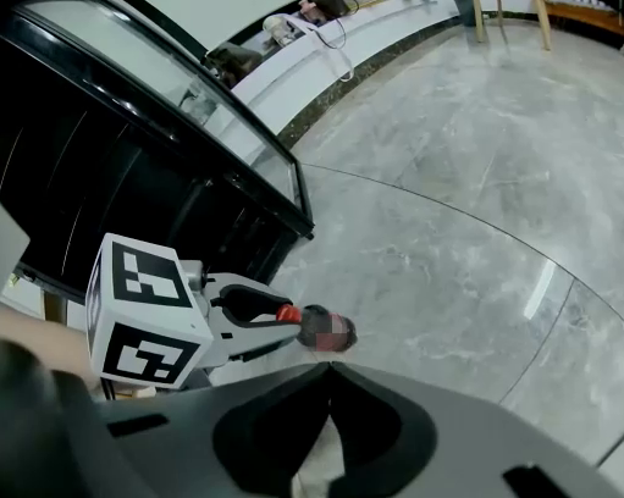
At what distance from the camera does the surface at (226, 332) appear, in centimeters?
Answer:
~15.1 cm.
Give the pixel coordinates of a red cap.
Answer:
(290, 315)
